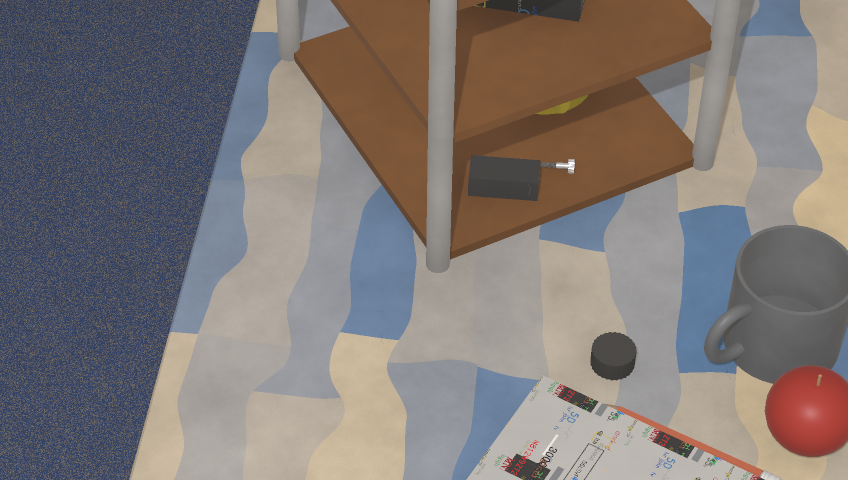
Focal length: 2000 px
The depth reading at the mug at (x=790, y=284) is 1.57 meters.
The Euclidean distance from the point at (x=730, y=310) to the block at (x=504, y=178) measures 0.24 meters.
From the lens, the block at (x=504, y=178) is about 1.63 meters away.
